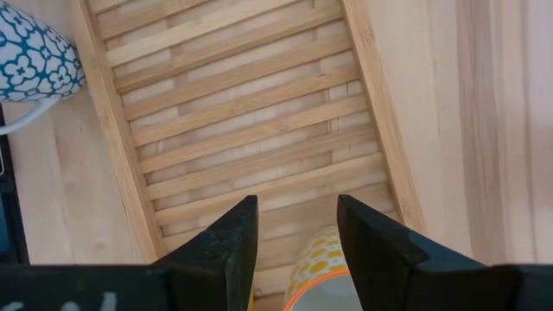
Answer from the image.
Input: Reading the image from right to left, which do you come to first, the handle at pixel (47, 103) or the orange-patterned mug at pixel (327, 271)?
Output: The orange-patterned mug
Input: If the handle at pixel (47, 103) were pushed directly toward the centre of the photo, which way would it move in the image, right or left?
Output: Right
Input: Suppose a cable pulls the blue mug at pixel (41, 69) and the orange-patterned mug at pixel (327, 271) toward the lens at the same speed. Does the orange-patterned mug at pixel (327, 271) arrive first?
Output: Yes
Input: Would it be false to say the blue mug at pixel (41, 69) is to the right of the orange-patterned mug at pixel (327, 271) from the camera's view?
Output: Yes
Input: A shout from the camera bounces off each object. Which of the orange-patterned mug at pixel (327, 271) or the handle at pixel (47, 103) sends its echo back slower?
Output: The handle
